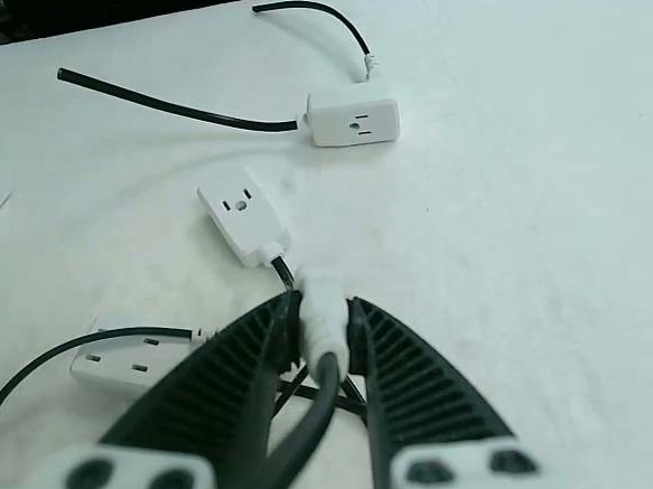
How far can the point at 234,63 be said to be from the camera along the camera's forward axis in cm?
35.3

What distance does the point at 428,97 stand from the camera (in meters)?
0.309

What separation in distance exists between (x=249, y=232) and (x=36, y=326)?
0.379ft

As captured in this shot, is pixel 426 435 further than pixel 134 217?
No

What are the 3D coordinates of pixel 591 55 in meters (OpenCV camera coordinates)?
(0.166, -0.118, 0.310)

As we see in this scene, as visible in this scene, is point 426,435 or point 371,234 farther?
point 371,234

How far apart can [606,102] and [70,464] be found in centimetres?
31.4

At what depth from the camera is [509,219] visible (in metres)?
0.254

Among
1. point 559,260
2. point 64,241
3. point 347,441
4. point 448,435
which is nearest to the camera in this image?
point 448,435

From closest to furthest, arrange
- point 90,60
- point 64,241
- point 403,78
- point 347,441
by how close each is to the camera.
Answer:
1. point 347,441
2. point 64,241
3. point 403,78
4. point 90,60

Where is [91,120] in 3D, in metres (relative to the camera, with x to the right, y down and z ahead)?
(-0.155, -0.082, 0.338)

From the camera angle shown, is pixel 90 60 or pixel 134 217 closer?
pixel 134 217

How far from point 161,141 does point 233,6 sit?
14.4 centimetres

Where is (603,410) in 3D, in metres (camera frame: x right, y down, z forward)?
(0.110, 0.066, 0.200)

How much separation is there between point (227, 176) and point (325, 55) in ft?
0.435

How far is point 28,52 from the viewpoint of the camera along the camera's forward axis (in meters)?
0.395

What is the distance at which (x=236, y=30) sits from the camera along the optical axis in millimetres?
373

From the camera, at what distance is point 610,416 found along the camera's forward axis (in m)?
0.198

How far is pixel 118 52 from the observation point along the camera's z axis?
37.8 centimetres

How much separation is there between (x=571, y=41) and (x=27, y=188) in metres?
0.352

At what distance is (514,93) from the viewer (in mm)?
302

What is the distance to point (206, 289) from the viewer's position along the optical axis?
255 mm

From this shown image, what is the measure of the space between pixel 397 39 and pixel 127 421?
318mm
